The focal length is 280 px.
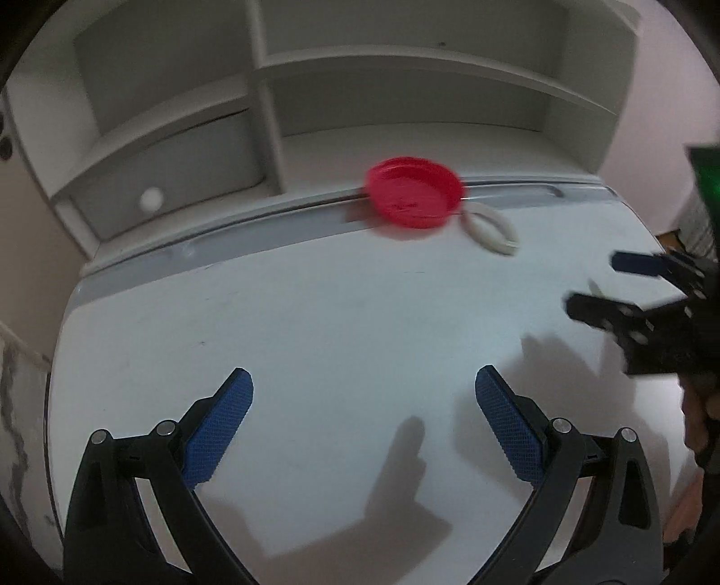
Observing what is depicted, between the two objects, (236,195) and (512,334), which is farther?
(236,195)

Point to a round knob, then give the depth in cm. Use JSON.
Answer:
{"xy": [151, 198], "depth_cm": 20.7}

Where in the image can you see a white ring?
(491, 227)

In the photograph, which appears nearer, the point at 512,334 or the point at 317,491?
the point at 317,491

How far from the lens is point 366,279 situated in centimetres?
19.8

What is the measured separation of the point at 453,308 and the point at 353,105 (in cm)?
31.3

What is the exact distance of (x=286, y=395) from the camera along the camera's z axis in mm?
153

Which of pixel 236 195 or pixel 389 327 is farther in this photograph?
pixel 236 195

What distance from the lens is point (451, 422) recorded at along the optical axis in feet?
0.469

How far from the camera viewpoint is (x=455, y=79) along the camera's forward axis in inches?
12.02

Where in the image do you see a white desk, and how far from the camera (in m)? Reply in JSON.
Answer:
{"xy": [315, 324], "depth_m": 0.178}

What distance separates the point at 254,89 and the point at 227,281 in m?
0.157

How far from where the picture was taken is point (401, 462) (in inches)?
5.16

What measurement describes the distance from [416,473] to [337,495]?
0.149ft

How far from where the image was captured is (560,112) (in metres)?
0.327

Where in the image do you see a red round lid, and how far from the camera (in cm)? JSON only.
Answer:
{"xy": [415, 198], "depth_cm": 23.1}

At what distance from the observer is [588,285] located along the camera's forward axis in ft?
0.638

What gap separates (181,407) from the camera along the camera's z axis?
14.3cm

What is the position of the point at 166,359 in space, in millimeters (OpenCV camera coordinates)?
(-143, 48, 161)

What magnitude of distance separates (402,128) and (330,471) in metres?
0.402

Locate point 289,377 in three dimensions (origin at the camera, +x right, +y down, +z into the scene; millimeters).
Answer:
(-44, 51, 159)
